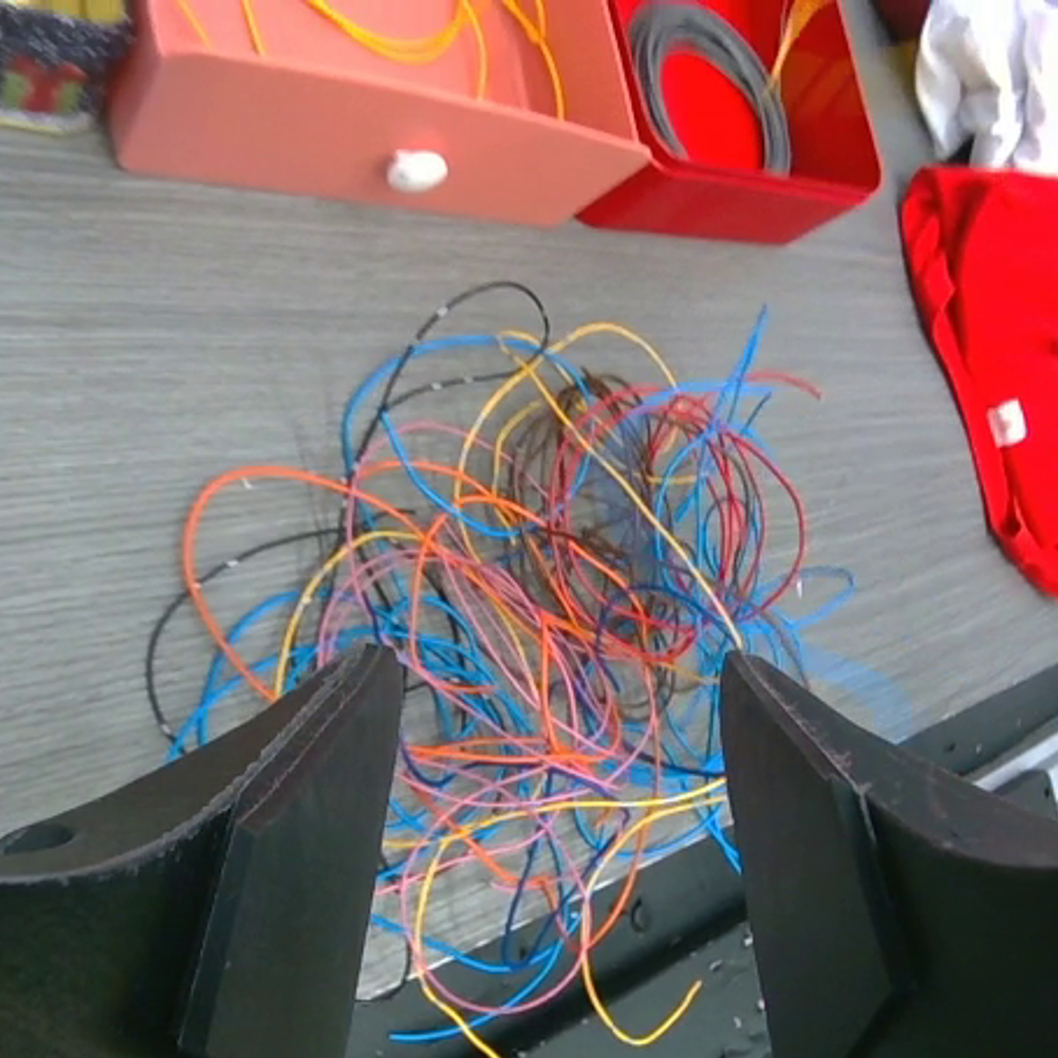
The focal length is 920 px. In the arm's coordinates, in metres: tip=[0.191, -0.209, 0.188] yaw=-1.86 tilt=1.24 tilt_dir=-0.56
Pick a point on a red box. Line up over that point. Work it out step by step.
Red box: pixel (718, 192)
Going straight down, the gripper lands at: (209, 743)
Gap right in the picture ≈ 0.183 m
Gap up in the picture ≈ 0.252 m
Picture right, in the arm's axes = (cos(yaw), sin(yaw)) = (cos(-1.86), sin(-1.86)) = (-0.285, -0.958)
Picture up, in the arm's axes = (-sin(yaw), cos(yaw)) = (0.958, -0.285)
Move = gap right · picture right + gap up · picture up = 0.183 · (-0.285, -0.958) + 0.252 · (0.958, -0.285) = (0.189, -0.247) m
Target = tip + move = (0.191, -0.209) + (0.189, -0.247) = (0.380, -0.456) m
Distance to move = √(0.189² + (-0.247)²) = 0.311 m
Lined up before moving (within 0.02 m)? 0.311 ≥ 0.02, so no
